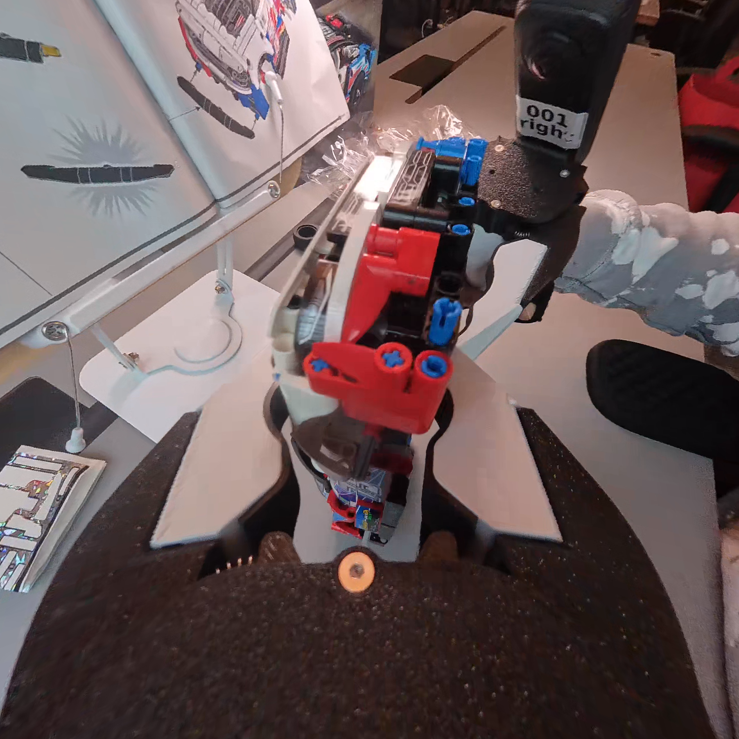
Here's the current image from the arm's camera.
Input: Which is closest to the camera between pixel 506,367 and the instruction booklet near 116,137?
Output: The instruction booklet near 116,137.
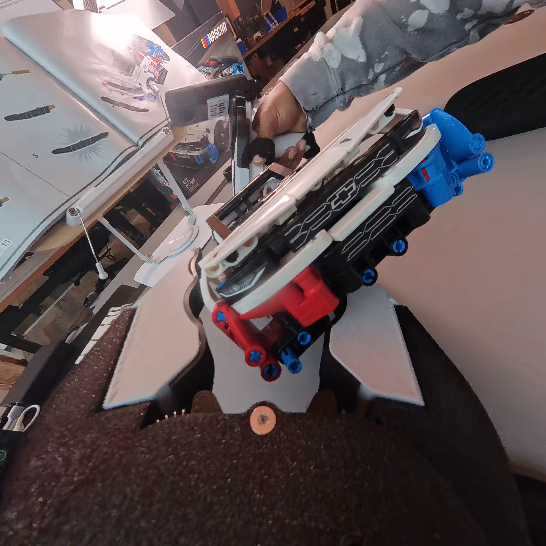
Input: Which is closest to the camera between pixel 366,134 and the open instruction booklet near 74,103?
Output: Pixel 366,134.
